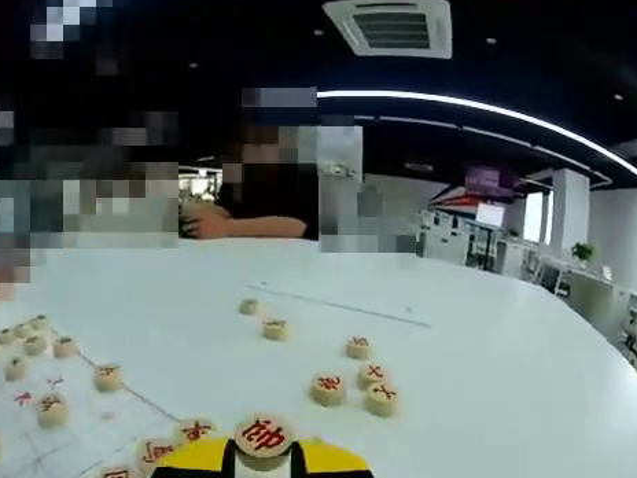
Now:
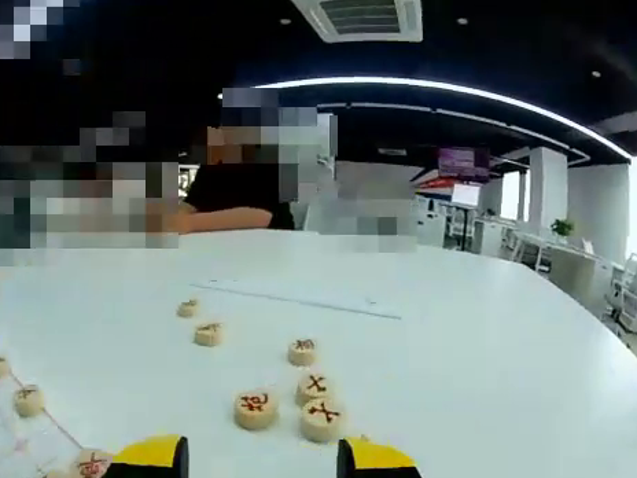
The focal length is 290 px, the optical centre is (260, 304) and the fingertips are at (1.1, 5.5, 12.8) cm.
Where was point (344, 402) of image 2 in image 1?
[398, 386]
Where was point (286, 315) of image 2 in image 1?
[338, 318]
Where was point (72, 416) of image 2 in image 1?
[159, 393]
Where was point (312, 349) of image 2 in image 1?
[366, 346]
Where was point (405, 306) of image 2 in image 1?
[438, 317]
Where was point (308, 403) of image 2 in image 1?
[370, 385]
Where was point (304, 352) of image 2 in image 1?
[360, 347]
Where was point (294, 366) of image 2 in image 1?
[352, 358]
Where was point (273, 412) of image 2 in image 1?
[344, 392]
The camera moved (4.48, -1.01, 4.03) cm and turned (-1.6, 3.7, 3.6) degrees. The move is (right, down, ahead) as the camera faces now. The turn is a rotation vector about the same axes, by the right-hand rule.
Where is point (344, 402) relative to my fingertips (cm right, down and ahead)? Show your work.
Same point in image 1: (398, 386)
Lens distortion: too large to triangulate
Estimated depth ≈ 18.0 cm
Right of the camera ≈ 5.6 cm
Down from the camera ≈ 6.6 cm
From the fingertips = (right, down, depth) − fingertips = (5.6, 6.6, 18.0) − (1.1, 5.5, 12.8) = (4.5, 1.1, 5.2) cm
Between the fingers? no
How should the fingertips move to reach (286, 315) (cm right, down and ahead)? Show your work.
Same point in image 1: (338, 318)
Lens distortion: small
Without the rotation = (338, 318) rotated by (1.6, -3.7, -3.6) degrees = (319, 305)
Disparity in x = 319 − 286 = 33 px
Pixels from centre = 319 − 260 = 59 px
Depth = (focal length × move right − pixels from centre × move ahead) / disparity = (290 × 4.48 − 59 × 4.03) / 33 = (1299.2 − 237.77) / 33 = 1061.43 / 33 = 32.2 cm
Right of the camera = (x − centre x) × depth / focal length = (286 − 260) × 32.2 / 290 = 2.9 cm
Down from the camera = (y − centre y) × depth / focal length = (315 − 304) × 32.2 / 290 = 1.2 cm
From the fingertips = (right, down, depth) − fingertips = (2.9, 1.2, 32.2) − (1.1, 5.5, 12.8) = (1.8, -4.3, 19.4) cm
Between the fingers? no
